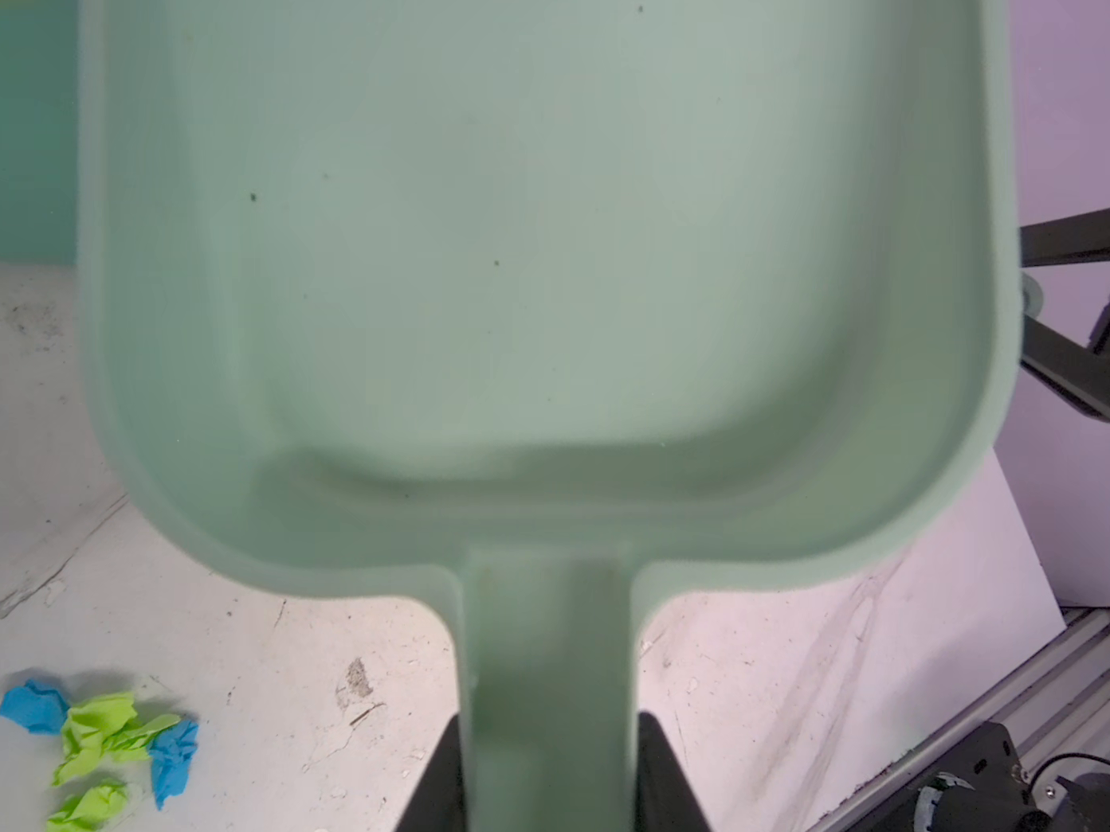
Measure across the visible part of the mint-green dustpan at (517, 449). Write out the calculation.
Actual span: about 12.8 cm
Opposite edges: (104, 449), (989, 449)
Span in pixels = 989 - 104 = 885 px
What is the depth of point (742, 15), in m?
0.096
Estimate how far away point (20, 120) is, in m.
0.190
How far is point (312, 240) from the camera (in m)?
0.104
